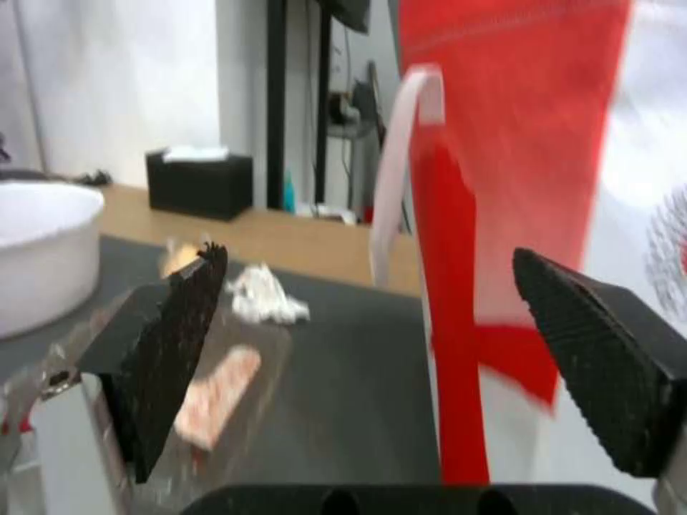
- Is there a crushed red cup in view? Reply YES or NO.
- NO
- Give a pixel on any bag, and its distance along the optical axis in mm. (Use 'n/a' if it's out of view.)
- column 529, row 164, 156 mm
